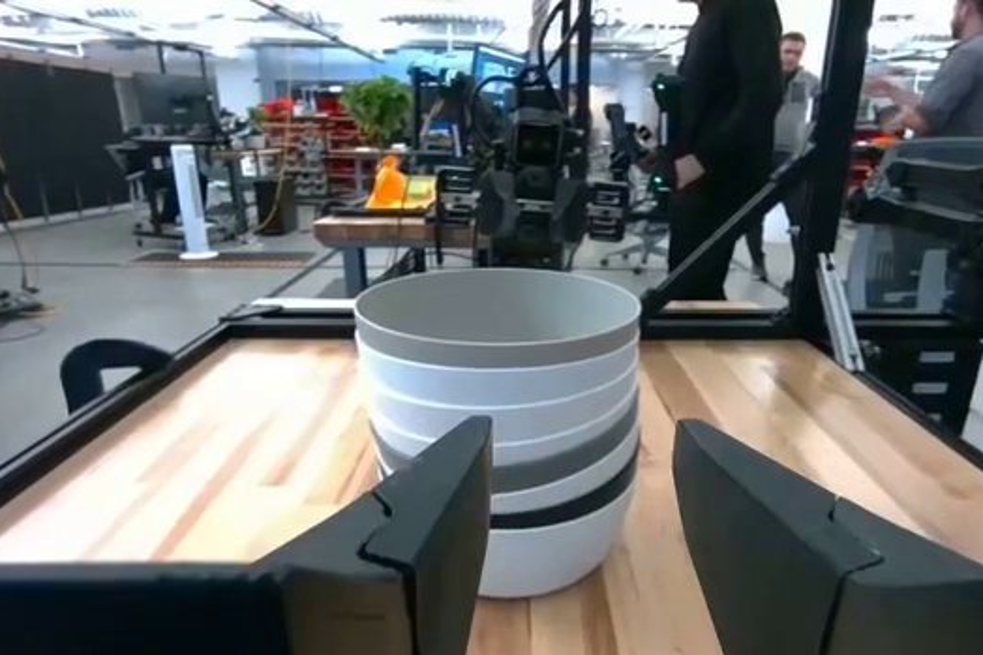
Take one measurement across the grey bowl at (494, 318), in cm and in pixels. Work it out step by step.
True size ≈ 15.7 cm
Edge pixels: (357, 318), (638, 318)
Apparent size = 638 - 357 = 281 px
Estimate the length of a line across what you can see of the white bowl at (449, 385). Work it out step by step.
True size ≈ 13.3 cm
Edge pixels: (360, 369), (621, 374)
Apparent size = √((621 - 360)² + (374 - 369)²) = 261 px
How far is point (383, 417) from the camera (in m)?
0.307
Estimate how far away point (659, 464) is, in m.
0.486
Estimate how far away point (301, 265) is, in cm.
480.0
